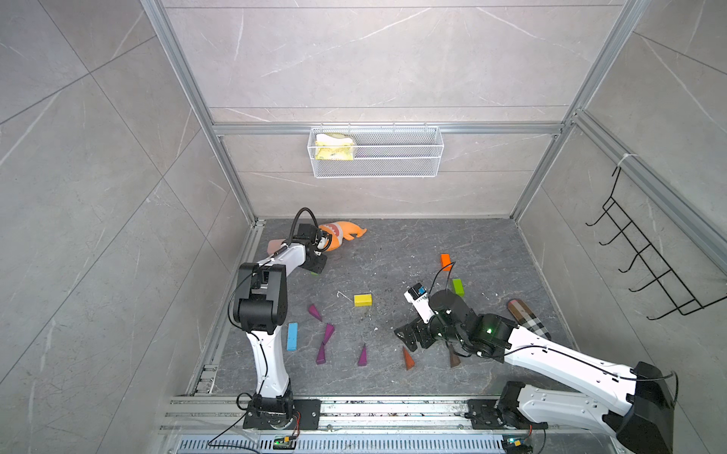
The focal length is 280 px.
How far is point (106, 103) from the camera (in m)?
0.59
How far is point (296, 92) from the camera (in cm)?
86.0
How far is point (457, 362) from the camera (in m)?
0.82
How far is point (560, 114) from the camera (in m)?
0.92
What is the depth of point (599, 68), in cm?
79.5
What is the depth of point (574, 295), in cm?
93.7
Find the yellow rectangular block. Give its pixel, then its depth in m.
(366, 300), 0.951 m
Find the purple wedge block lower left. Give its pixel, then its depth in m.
(321, 359), 0.827 m
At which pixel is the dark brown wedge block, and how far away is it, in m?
(455, 359), 0.820 m
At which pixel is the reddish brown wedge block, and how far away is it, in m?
(409, 362), 0.824 m
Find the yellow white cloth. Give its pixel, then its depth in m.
(329, 146), 0.884 m
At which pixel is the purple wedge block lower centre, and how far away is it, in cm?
(363, 358), 83.2 cm
